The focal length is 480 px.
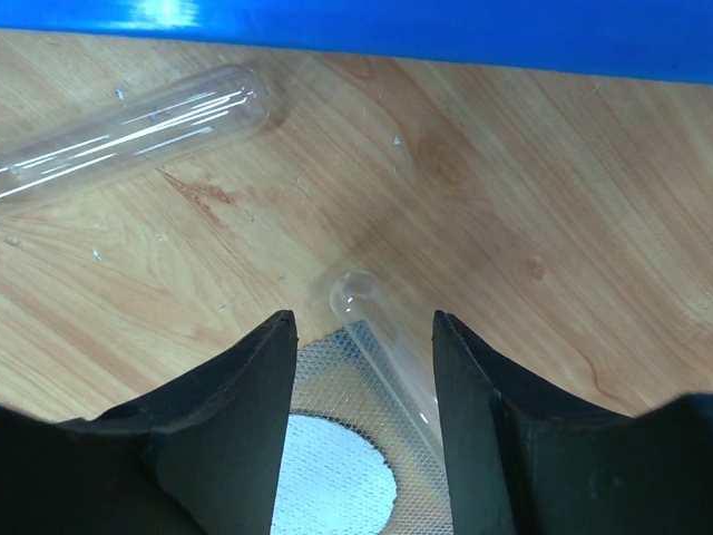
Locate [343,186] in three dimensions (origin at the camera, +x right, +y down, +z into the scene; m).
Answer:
(-0.004, -0.025, 0.150)

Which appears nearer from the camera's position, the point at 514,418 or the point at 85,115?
the point at 514,418

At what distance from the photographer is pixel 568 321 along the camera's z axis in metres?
0.169

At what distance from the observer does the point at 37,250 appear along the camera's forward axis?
16.1 centimetres

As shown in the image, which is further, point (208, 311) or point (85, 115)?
point (208, 311)

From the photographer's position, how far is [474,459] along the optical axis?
88 mm

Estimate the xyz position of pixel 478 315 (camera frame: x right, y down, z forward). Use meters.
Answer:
(0.043, 0.017, 0.169)

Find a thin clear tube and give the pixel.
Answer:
(378, 323)

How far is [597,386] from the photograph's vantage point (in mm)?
181

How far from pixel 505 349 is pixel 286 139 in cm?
10.6

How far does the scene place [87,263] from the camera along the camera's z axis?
163 millimetres

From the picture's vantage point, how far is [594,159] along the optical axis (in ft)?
0.475

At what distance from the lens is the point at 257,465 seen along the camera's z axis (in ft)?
0.320

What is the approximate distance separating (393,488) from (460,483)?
11.2 cm

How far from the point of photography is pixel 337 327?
0.563ft

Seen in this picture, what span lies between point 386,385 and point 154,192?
0.348 feet

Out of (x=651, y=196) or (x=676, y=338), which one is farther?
(x=676, y=338)

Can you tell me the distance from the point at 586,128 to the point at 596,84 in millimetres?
13
